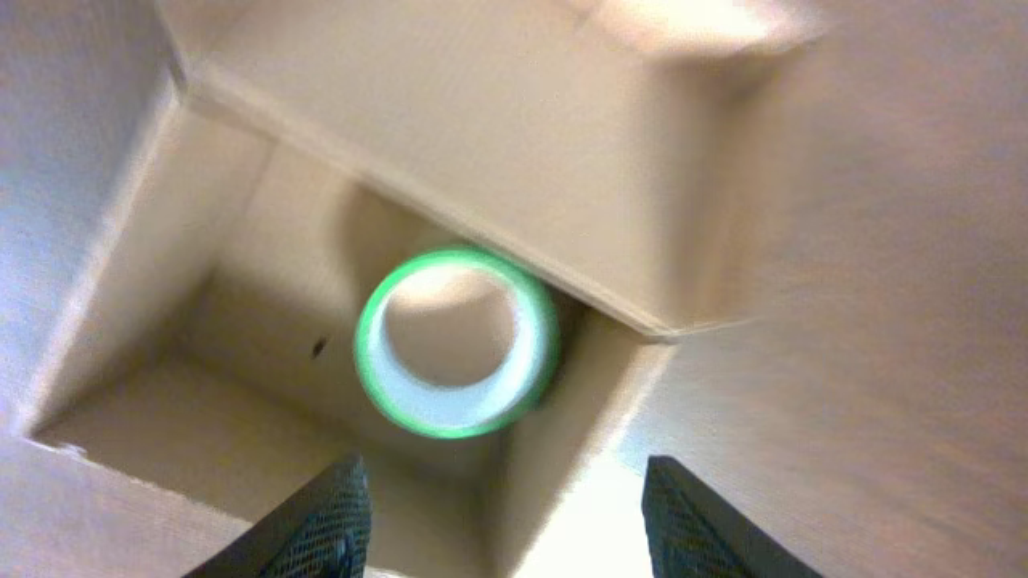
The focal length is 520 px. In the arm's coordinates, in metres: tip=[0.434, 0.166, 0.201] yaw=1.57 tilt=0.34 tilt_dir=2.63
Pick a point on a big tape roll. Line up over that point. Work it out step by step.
Big tape roll: at (455, 344)
Spot straight below the gripper: (449, 299)
Offset right in the picture ≈ 0.002 m
Offset up in the picture ≈ -0.027 m
Picture right, in the arm's axes = (cos(yaw), sin(yaw)) = (cos(1.57), sin(1.57)) = (0.001, 1.000)
Picture up, in the arm's axes = (-sin(yaw), cos(yaw)) = (-1.000, 0.001)
Move = offset right · picture right + offset up · picture up = 0.002 · (0.001, 1.000) + (-0.027) · (-1.000, 0.001) = (0.027, 0.002) m
New position = tip + move = (0.434, 0.166) + (0.027, 0.002) = (0.461, 0.168) m
Length of the move = √(0.027² + 0.002²) = 0.027 m
Lined up before the move (within 0.02 m)? 0.027 ≥ 0.02, so no
